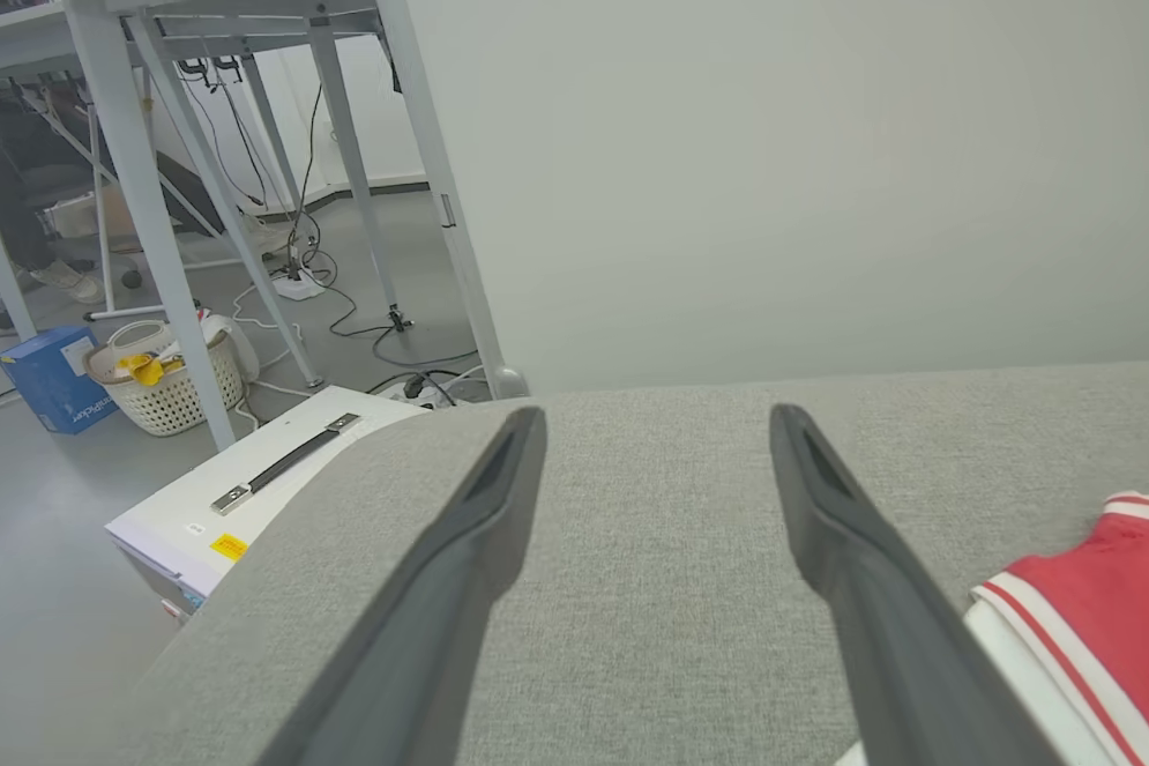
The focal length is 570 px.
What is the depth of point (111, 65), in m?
0.646
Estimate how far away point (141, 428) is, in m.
1.054
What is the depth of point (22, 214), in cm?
151.9
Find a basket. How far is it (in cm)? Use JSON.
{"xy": [159, 406], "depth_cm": 96.7}
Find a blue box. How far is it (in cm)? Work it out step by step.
Location: (67, 400)
Endpoints: (39, 335), (85, 428)
Apparent size = sqrt((85 - 39)^2 + (428 - 335)^2) = 104 px
Actual size: about 19.2 cm
Depth = focal length * actual size / apparent size = 570 * 19.2 / 104 = 105.2 cm
